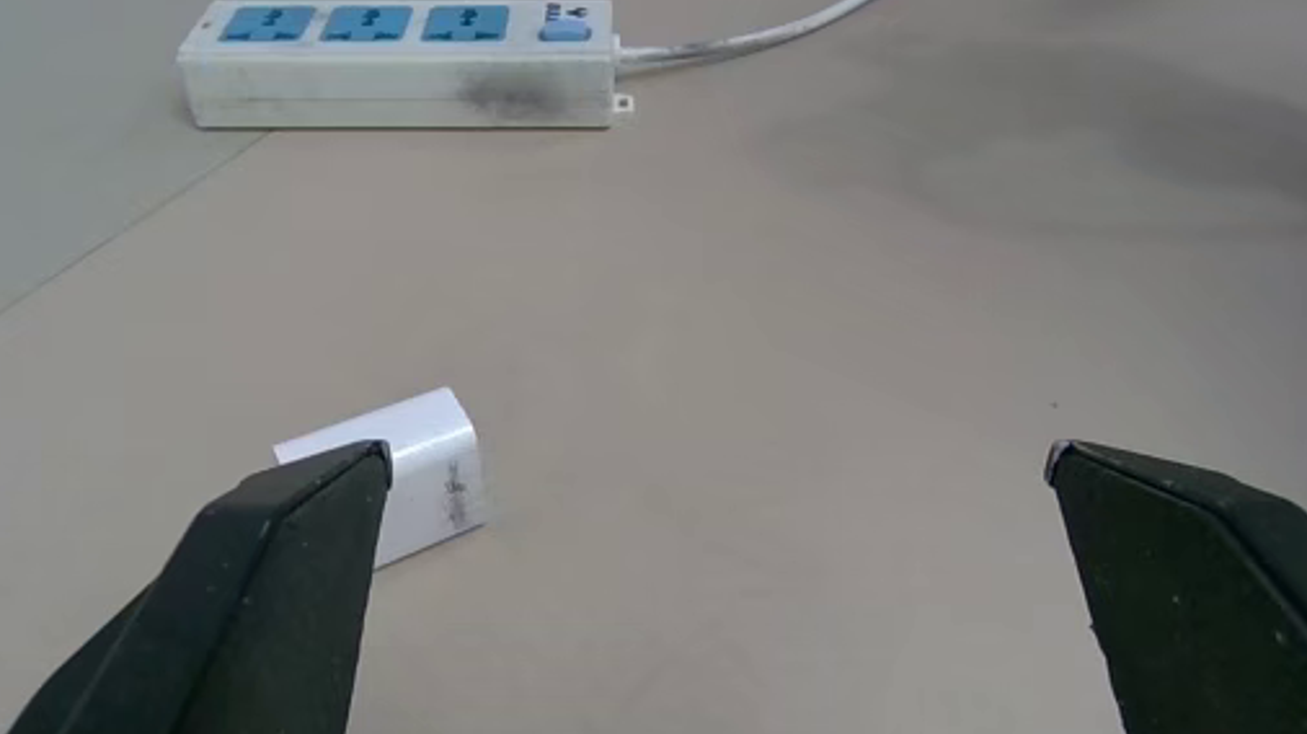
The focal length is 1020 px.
Between the small white boxy plastic charger at 440,500 and the blue switch at 559,29, the object deeper in the scene is the blue switch.
Tip to tip, the power strip at 267,63 measures about 15.9 centimeters.
